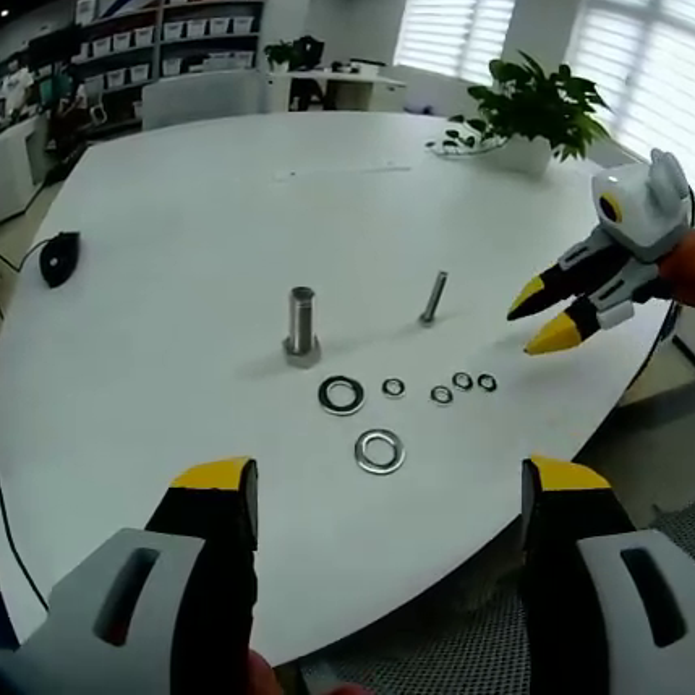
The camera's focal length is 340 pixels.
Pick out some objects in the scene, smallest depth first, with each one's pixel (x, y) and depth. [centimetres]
1. metal washer: [389, 436]; 24.5 cm
2. green potted plant: [528, 115]; 77.2 cm
3. green potted plant: [279, 54]; 216.5 cm
4. white desk: [347, 91]; 274.7 cm

